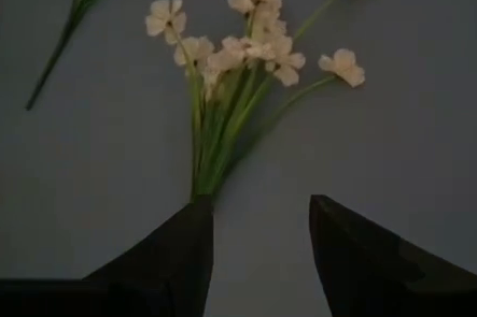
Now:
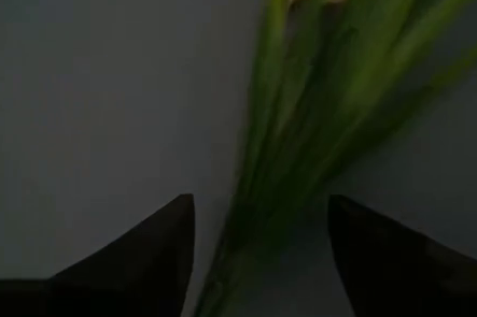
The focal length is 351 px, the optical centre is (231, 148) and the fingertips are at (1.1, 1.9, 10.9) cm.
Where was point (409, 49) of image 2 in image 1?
[241, 119]
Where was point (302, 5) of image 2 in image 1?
[207, 105]
